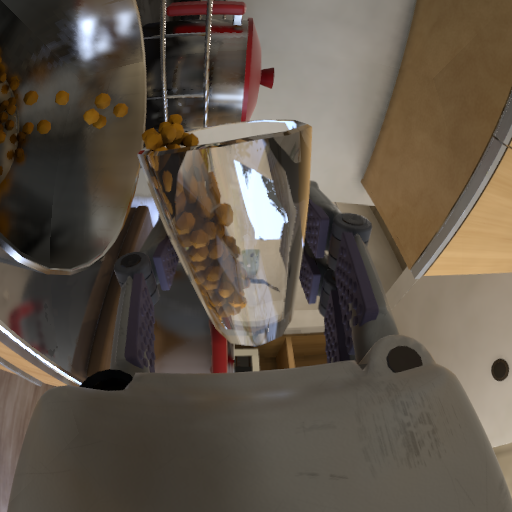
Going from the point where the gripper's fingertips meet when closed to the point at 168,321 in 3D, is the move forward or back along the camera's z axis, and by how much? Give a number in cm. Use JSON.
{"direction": "forward", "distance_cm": 14.9}

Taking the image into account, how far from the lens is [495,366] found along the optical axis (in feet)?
2.126

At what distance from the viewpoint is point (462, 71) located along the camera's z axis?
291 mm

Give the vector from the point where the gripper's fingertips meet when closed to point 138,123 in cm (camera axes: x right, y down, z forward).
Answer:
(-6.7, -7.4, 1.2)

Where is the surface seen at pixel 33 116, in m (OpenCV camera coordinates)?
(-0.142, -0.089, 0.107)

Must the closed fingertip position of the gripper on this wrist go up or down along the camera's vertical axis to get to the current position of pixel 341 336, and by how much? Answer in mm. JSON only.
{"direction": "down", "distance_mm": 38}

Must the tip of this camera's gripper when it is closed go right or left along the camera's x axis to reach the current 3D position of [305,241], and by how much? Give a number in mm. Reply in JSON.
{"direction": "right", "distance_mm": 34}

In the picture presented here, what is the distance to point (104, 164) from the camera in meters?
0.140

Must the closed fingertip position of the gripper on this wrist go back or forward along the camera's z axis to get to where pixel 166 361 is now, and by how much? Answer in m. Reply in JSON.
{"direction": "forward", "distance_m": 0.148}

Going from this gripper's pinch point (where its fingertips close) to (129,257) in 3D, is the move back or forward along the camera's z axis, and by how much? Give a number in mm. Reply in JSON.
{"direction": "back", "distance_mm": 36}

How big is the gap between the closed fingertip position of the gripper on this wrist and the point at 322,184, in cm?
70.9

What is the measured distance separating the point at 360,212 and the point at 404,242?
2.189m

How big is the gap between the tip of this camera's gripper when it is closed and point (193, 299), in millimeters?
186

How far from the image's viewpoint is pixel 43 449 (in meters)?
0.023

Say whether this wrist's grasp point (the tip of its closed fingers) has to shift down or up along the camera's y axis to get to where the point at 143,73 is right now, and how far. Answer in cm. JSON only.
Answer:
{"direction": "up", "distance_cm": 10.3}

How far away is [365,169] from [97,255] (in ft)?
2.595

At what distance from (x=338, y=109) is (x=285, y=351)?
4.534 ft

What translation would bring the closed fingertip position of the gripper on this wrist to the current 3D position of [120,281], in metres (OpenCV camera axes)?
(-0.043, 0.021, -0.040)

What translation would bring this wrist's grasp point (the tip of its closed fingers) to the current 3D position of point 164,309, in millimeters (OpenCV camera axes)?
(-96, 72, 153)

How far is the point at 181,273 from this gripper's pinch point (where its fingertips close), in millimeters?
211
